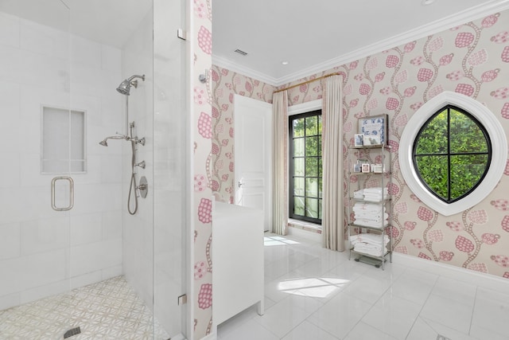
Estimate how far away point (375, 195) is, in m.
2.781
